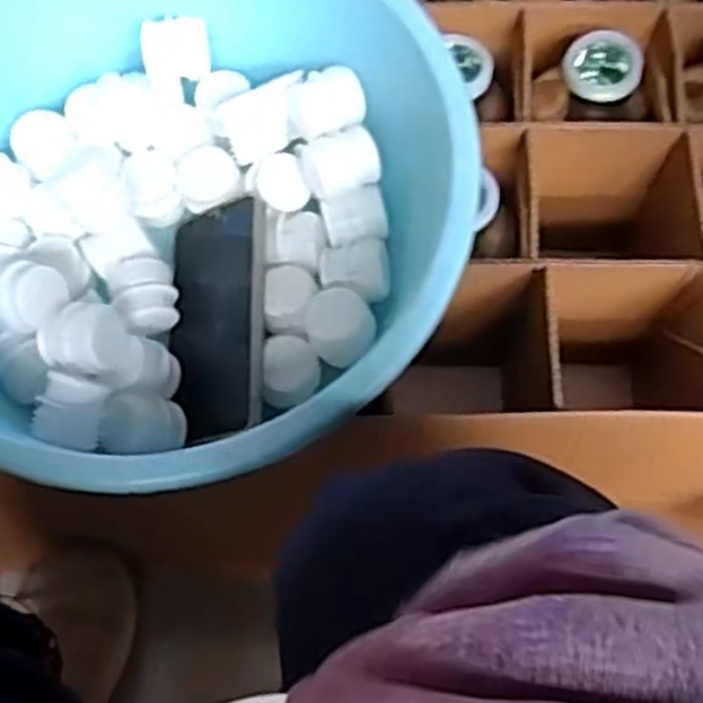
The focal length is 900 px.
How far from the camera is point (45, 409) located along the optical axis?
52.0cm

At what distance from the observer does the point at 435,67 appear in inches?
20.67

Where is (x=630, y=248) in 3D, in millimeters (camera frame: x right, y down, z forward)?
(241, -87, 793)

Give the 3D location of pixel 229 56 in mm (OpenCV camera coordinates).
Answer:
(-84, -202, 637)

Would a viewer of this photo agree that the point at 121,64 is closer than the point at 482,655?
No

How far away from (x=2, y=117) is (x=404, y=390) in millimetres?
384

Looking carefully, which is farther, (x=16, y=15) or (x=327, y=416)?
(x=16, y=15)

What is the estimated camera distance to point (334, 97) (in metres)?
0.61

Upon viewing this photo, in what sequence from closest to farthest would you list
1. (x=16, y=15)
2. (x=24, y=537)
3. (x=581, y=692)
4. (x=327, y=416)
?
(x=581, y=692)
(x=327, y=416)
(x=16, y=15)
(x=24, y=537)

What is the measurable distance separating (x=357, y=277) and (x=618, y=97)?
292mm

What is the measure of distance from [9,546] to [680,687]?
65.8 cm

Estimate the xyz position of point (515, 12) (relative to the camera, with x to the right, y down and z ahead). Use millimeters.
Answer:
(131, -270, 750)

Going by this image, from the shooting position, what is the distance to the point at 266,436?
1.502 ft

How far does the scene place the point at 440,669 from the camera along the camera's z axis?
0.17 metres

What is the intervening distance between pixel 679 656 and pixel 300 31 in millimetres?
525

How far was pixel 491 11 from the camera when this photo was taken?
760 millimetres

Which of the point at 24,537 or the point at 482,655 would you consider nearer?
the point at 482,655

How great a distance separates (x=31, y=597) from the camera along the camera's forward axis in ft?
2.33

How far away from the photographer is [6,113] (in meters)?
0.61

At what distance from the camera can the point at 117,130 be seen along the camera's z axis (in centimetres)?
61.3

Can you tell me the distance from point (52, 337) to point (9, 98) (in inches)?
7.30

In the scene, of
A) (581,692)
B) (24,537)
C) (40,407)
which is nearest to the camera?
(581,692)

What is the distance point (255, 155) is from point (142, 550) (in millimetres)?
374
